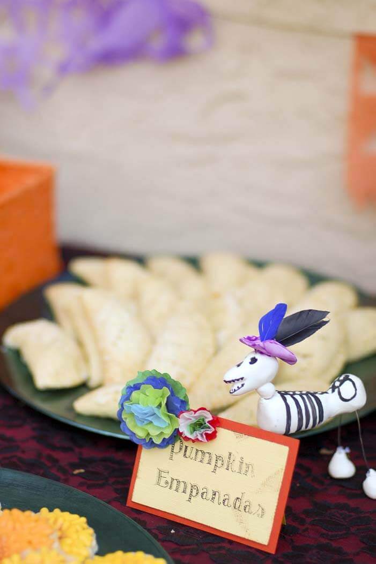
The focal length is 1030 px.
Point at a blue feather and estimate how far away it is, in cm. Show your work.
Pixel: (271, 322)
Opposite edges: (260, 339), (283, 303)
Size in the image = √((283 - 260)² + (339 - 303)²) = 43 px
True size ≈ 2.3 cm
Depth = focal length · true size / size in the image = 1030 · 2.3 / 43 = 55.1 cm
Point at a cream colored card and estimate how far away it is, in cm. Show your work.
Pixel: (221, 483)
Opposite edges: (132, 481), (288, 483)
Size in the image = √((288 - 132)² + (483 - 481)²) = 156 px
True size ≈ 8.7 cm
Depth = focal length · true size / size in the image = 1030 · 8.7 / 156 = 57.4 cm
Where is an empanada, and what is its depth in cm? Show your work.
Pixel: (76, 324)
Opposite edges: (58, 284), (100, 383)
Size in the image = √((100 - 58)² + (383 - 284)²) = 108 px
True size ≈ 8.3 cm
Depth = focal length · true size / size in the image = 1030 · 8.3 / 108 = 79.2 cm
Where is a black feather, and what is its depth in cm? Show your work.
Pixel: (300, 326)
Opposite edges: (275, 339), (329, 311)
Size in the image = √((329 - 275)² + (339 - 311)²) = 61 px
True size ≈ 3.2 cm
Depth = focal length · true size / size in the image = 1030 · 3.2 / 61 = 54.0 cm
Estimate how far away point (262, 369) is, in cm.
56.1
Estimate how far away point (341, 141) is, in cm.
92.8
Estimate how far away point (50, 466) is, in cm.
64.5
